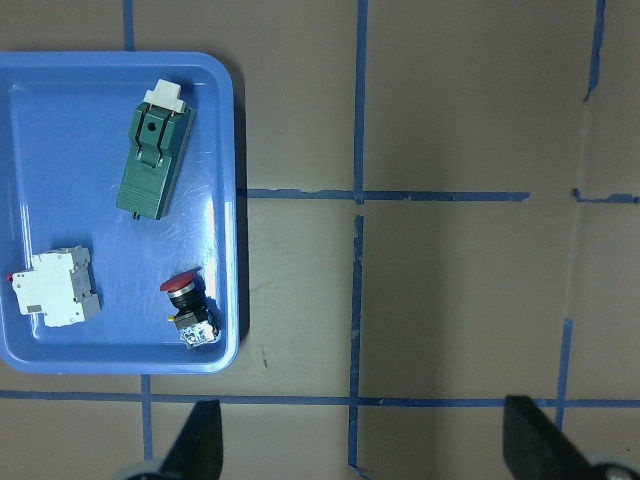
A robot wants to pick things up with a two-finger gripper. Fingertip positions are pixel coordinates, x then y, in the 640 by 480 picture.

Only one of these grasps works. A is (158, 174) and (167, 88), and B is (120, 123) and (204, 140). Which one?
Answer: B

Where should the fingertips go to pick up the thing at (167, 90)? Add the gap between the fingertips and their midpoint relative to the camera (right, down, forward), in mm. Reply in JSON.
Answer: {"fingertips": [[126, 142], [187, 164]], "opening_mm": 67, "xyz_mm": [-171, -92, 480]}

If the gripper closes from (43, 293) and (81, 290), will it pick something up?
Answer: No

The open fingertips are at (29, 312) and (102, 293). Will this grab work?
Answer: Yes

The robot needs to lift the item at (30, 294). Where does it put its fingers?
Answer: [[18, 268], [93, 266]]

